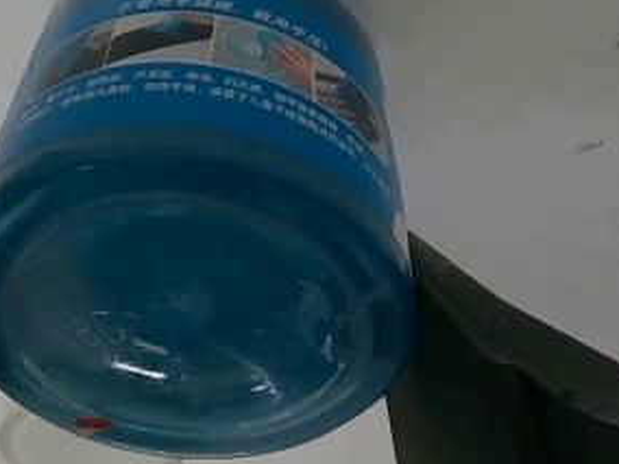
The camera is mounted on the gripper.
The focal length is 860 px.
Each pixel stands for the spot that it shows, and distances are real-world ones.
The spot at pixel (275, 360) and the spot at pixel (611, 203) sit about 0.11 m from each other.
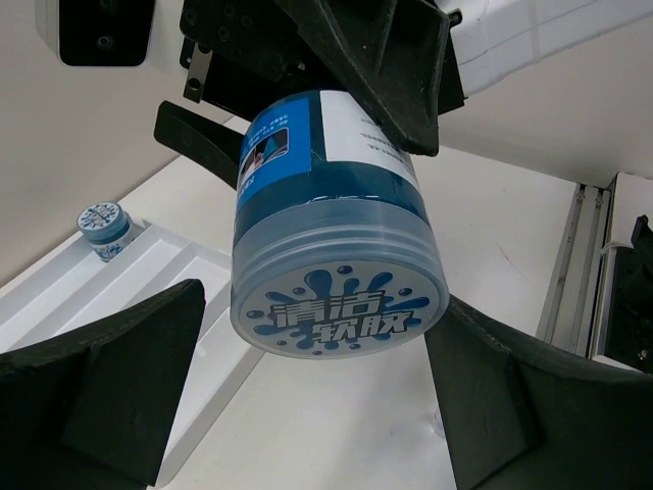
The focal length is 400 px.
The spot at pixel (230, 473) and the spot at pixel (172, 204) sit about 0.45 m from each other.
